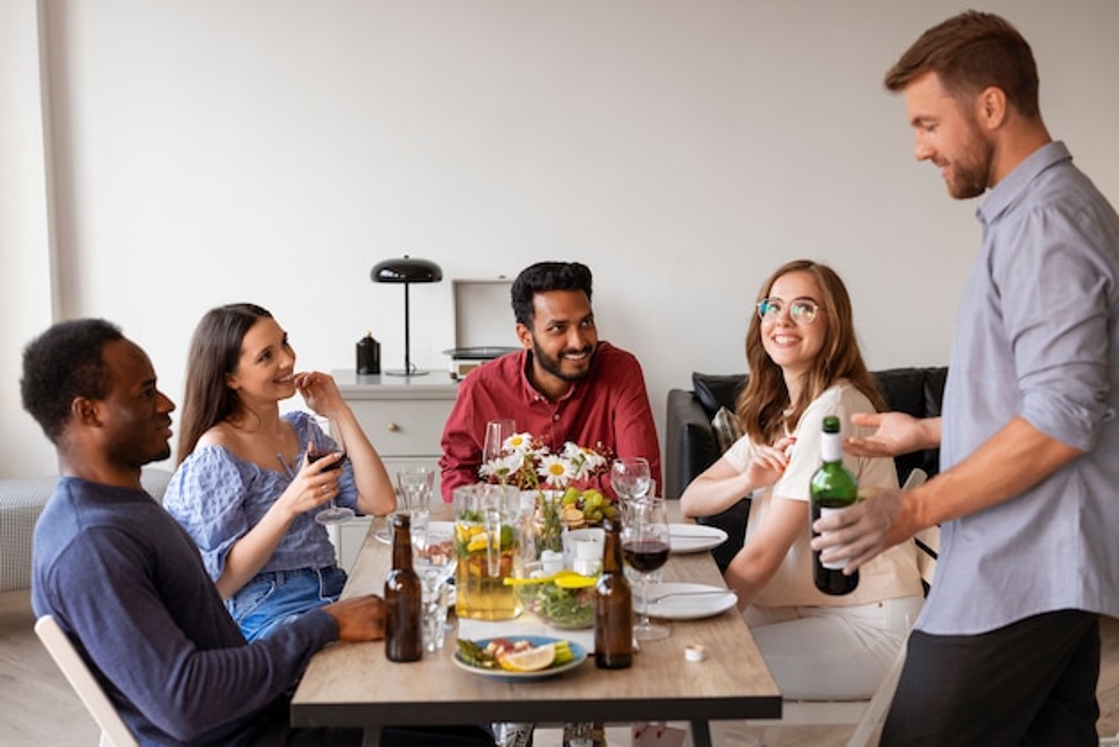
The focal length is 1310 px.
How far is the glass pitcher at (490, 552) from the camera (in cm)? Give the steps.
Opposite edges: (486, 485), (487, 620)
Real span ≈ 23.0 cm
Apparent span = sqrt((487 - 486)^2 + (620 - 485)^2) = 135 px
Distance from the camera = focal length * real span / apparent span = 1310 * 23.0 / 135 = 223.2 cm
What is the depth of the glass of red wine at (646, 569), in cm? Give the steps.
Opposite edges: (646, 498), (646, 640)
Real span ≈ 23.6 cm
Apparent span = 640 - 498 = 142 px
Distance from the camera = focal length * real span / apparent span = 1310 * 23.6 / 142 = 217.7 cm
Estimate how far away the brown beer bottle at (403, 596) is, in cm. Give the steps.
Opposite edges: (402, 512), (404, 662)
Real span ≈ 22.9 cm
Apparent span = sqrt((404 - 402)^2 + (662 - 512)^2) = 150 px
Distance from the camera = focal length * real span / apparent span = 1310 * 22.9 / 150 = 200.0 cm
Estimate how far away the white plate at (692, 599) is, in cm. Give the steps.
Opposite edges: (648, 600), (736, 604)
Real span ≈ 15.4 cm
Apparent span = sqrt((736 - 648)^2 + (604 - 600)^2) = 88 px
Distance from the camera = focal length * real span / apparent span = 1310 * 15.4 / 88 = 229.2 cm
